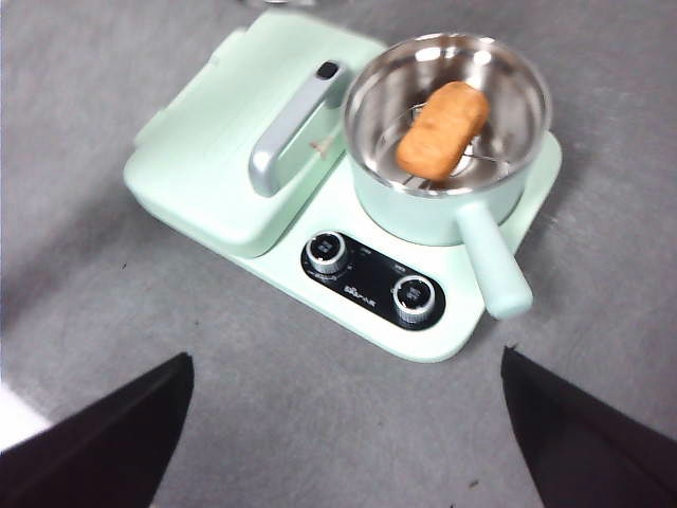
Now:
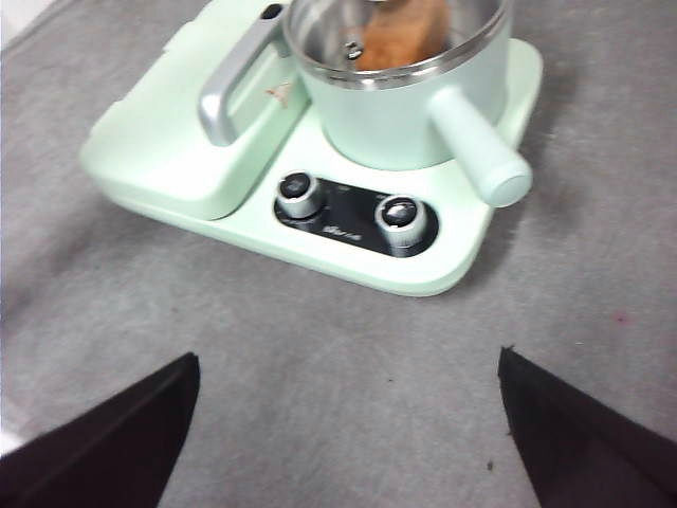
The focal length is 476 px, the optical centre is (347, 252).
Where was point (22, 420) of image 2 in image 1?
[52, 405]
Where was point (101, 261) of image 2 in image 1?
[128, 259]
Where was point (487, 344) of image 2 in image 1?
[465, 405]
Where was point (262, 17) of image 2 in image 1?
[317, 74]
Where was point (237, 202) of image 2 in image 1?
[269, 245]
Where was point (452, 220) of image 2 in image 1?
[455, 301]
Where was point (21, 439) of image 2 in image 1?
[49, 423]
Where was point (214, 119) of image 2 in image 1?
[261, 172]
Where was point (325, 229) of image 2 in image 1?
[345, 288]
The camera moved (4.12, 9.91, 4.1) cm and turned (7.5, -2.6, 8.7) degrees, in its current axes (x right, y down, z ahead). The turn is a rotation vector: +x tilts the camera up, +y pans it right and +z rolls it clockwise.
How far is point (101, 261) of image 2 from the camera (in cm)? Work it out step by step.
Same point in image 1: (128, 259)
Lens distortion: small
Corrected for the turn = (128, 259) rotated by (-7.5, 2.6, -8.7) degrees = (159, 352)
Shift in y = 352 − 261 = 91 px
Pixels from centre = 352 − 252 = 100 px
Depth = (focal length × move down − pixels from centre × move ahead) ÷ shift = (476 × 9.91 − 100 × 4.1) ÷ 91 = (4717.16 − 410) ÷ 91 = 4307.16 ÷ 91 = 47.3 cm
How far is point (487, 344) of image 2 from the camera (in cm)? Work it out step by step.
Same point in image 1: (465, 405)
Lens distortion: small
Corrected for the turn = (465, 405) rotated by (-7.5, 2.6, -8.7) degrees = (523, 457)
Shift in y = 457 − 344 = 113 px
Pixels from centre = 457 − 252 = 205 px
Depth = (focal length × move down − pixels from centre × move ahead) ÷ shift = (476 × 9.91 − 205 × 4.1) ÷ 113 = (4717.16 − 840.5) ÷ 113 = 3876.66 ÷ 113 = 34.3 cm
